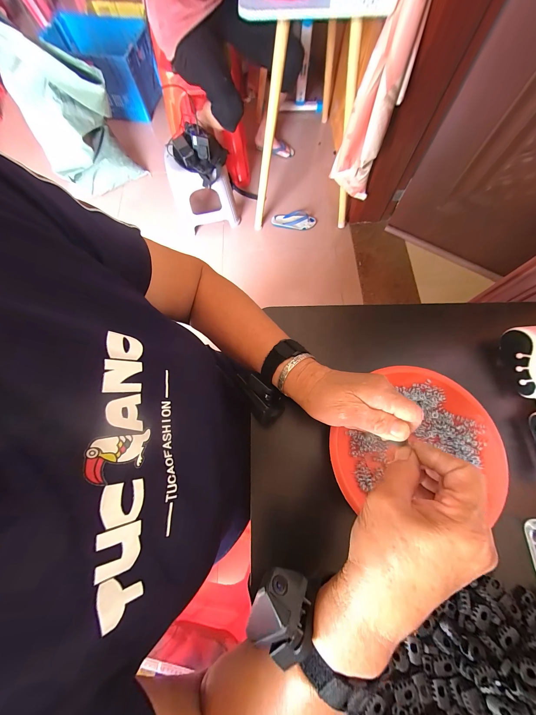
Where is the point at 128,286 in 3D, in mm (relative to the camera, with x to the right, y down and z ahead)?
(-120, -61, 208)

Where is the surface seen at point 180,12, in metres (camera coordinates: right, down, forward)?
(-0.305, -1.196, 0.842)

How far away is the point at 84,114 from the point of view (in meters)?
1.172

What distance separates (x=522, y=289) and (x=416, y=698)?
0.584 metres

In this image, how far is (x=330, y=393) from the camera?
0.226 m

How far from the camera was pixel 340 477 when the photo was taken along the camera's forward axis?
0.919 ft

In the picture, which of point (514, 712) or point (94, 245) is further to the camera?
point (514, 712)

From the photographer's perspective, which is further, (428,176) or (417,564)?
(428,176)

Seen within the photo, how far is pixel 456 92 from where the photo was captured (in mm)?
834

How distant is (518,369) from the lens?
1.026 feet

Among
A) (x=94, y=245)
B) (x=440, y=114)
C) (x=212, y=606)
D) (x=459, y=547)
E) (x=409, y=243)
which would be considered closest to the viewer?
(x=459, y=547)

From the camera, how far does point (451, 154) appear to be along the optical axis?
100.2 cm

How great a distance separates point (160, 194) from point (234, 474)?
1.752 metres

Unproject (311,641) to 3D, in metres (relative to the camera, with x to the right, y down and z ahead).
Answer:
(0.029, 0.192, 0.164)

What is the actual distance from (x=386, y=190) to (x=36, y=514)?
1.585 metres

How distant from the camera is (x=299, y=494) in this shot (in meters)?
0.341

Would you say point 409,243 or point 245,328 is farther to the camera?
point 409,243

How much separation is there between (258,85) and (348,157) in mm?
1030

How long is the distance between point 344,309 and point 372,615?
328mm

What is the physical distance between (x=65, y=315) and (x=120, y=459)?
0.333 ft

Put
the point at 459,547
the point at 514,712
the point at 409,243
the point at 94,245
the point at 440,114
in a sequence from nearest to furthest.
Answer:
the point at 459,547
the point at 94,245
the point at 514,712
the point at 440,114
the point at 409,243

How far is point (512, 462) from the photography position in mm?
325

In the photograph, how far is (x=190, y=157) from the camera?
1018mm
